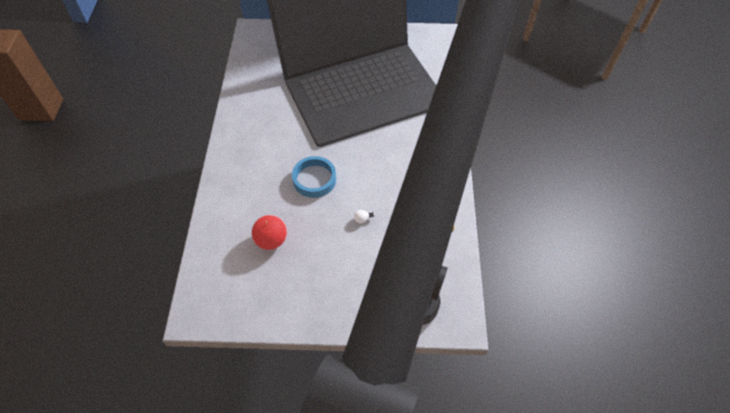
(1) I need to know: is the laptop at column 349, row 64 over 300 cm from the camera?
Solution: no
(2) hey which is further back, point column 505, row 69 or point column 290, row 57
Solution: point column 505, row 69
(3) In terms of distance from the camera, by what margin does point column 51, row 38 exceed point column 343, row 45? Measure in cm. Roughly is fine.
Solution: around 110 cm
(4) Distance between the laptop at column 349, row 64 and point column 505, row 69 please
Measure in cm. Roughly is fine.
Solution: around 121 cm
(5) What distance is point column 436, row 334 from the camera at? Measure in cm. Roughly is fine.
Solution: around 100 cm
